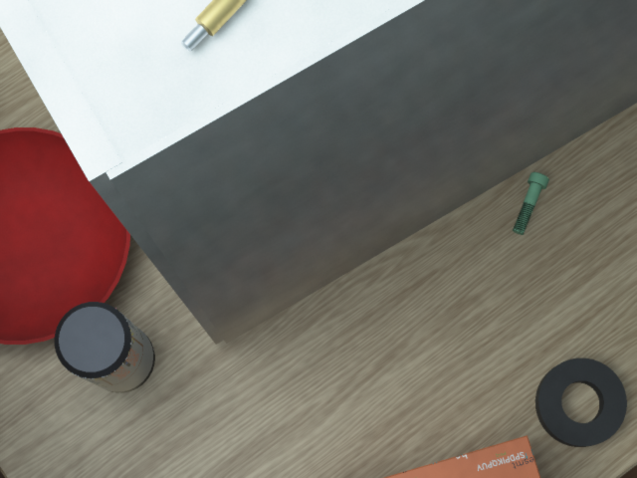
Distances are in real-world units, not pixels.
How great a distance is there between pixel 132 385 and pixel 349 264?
7.40 inches

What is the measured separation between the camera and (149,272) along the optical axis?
43.00 inches

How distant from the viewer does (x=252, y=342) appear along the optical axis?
3.546 ft

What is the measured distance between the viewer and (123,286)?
1090 millimetres

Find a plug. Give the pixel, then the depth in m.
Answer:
[211,21], 0.535 m

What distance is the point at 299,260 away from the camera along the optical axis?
3.021 ft

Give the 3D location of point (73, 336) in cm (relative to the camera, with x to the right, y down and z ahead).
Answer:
(-16.8, 6.6, 94.9)

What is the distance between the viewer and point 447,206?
1.062 m

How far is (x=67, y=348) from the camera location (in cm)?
94.7

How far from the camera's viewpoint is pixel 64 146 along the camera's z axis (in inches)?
42.58

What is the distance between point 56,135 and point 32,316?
14.1cm

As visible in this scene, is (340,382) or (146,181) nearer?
(146,181)

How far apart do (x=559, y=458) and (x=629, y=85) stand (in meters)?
0.287

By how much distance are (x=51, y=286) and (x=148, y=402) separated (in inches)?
4.71

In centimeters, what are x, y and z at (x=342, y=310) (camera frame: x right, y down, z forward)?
(1.9, 5.6, 108.4)

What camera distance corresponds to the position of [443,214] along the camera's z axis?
1.088 meters

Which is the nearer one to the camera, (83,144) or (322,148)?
(83,144)

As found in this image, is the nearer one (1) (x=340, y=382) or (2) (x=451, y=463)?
(2) (x=451, y=463)

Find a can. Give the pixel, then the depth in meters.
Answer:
(104, 348), 0.947 meters
